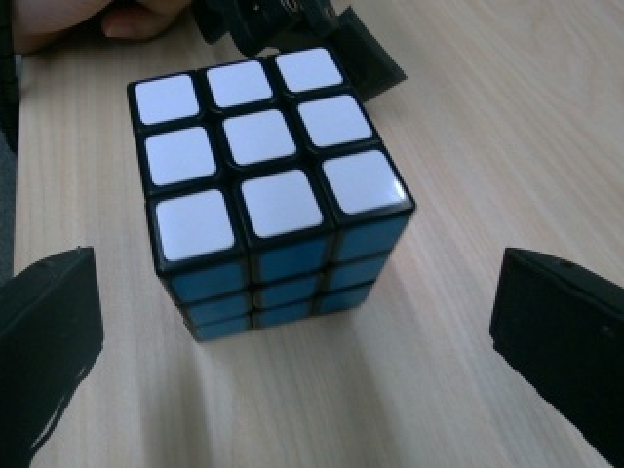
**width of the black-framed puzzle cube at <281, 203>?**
About 55 mm across.

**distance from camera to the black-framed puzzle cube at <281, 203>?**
Somewhere near 89 mm.

